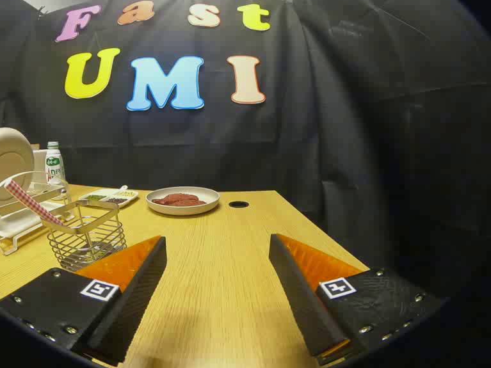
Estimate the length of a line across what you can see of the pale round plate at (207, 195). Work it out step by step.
Real span ≈ 19.3 cm
Edge pixels: (147, 202), (219, 199)
Span in the image = √((219 - 147)² + (202 - 199)²) = 72 px
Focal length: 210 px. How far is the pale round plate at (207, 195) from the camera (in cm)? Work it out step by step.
Depth = focal length × real span / span in the image = 210 × 19.3 / 72 = 56.3 cm
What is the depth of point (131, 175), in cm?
83.5
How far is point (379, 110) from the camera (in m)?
0.575
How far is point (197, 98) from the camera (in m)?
0.861
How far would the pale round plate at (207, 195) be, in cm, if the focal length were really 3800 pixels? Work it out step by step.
Depth = focal length × real span / span in the image = 3800 × 19.3 / 72 = 1018.6 cm
